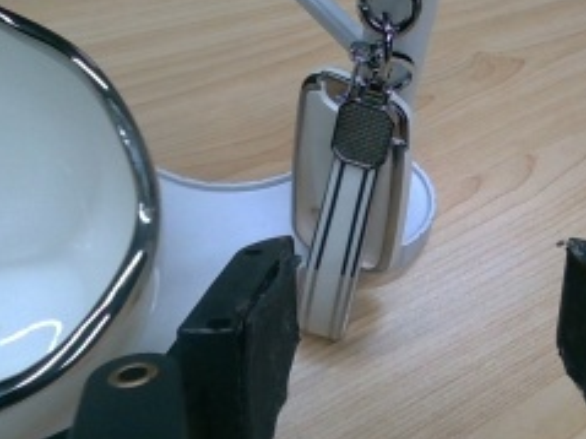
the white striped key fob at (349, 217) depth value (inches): 6.4
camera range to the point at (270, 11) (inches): 12.5
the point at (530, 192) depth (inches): 9.3
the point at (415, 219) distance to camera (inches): 8.4
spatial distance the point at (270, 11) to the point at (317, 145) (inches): 7.0
